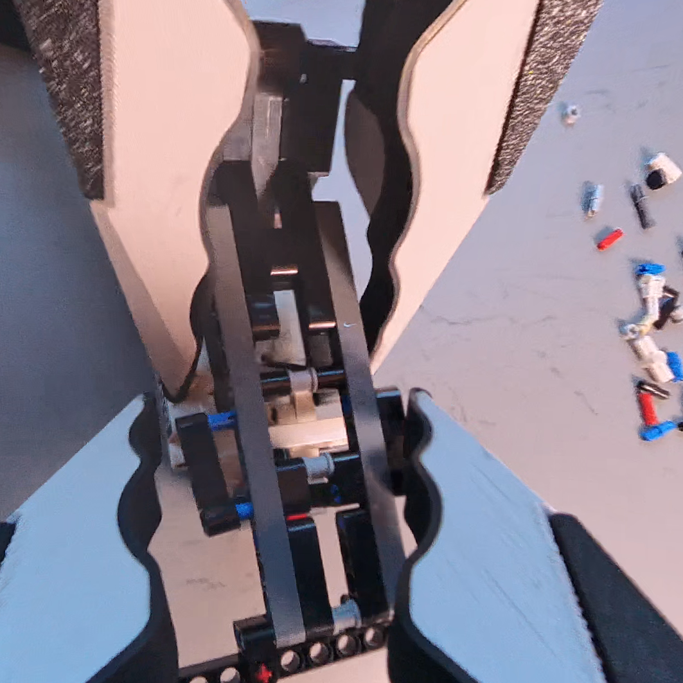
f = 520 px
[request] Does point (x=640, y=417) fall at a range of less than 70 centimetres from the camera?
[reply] yes
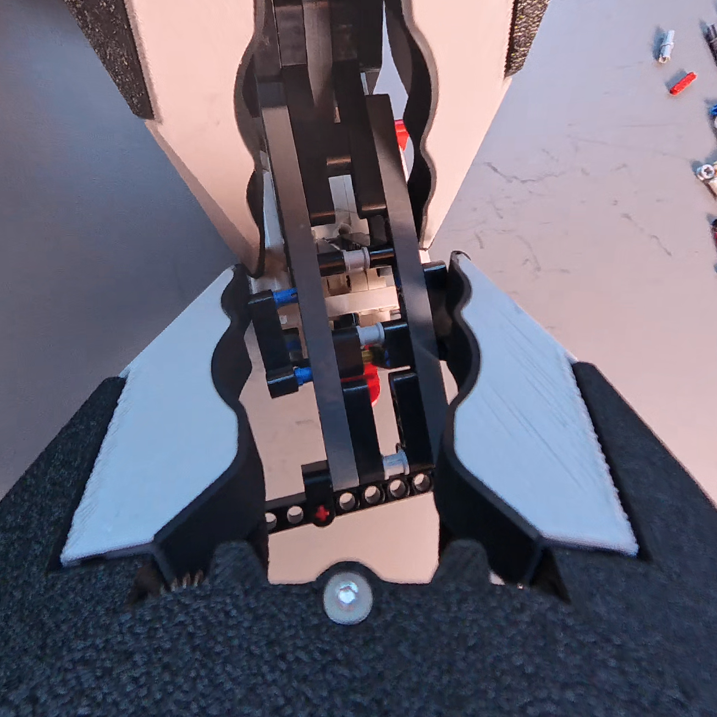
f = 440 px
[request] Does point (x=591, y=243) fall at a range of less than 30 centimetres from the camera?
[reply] yes
